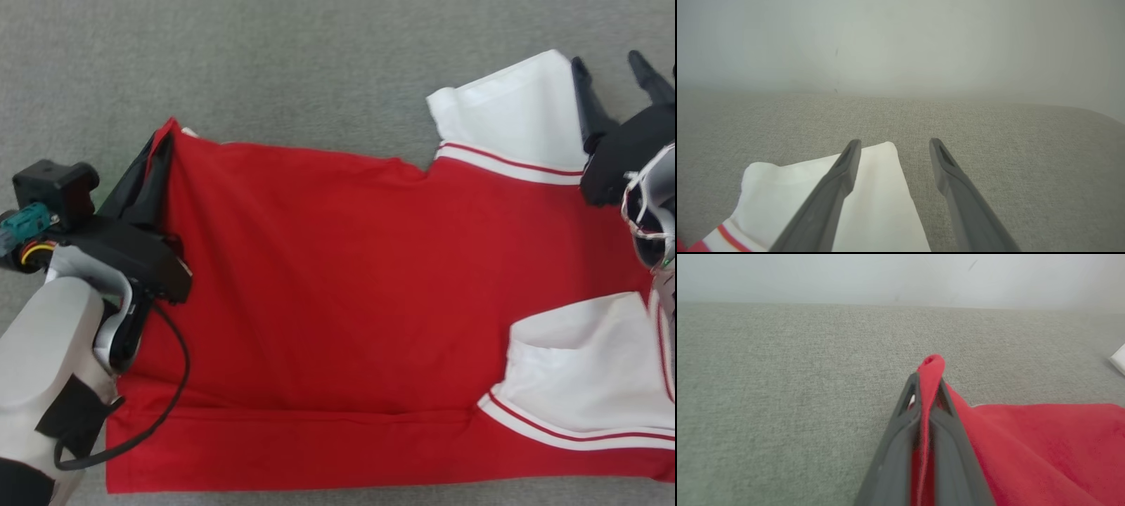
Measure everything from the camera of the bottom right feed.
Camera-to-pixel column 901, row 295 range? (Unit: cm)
Around 40.1 centimetres
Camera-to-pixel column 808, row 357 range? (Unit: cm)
Around 17.0 centimetres
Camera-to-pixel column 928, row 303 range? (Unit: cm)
Around 42.3 centimetres
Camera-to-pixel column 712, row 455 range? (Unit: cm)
Around 11.2 centimetres
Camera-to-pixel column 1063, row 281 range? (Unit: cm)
Around 44.4 centimetres
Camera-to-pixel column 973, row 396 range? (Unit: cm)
Around 16.7 centimetres
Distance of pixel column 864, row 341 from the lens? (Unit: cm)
Around 19.5 centimetres
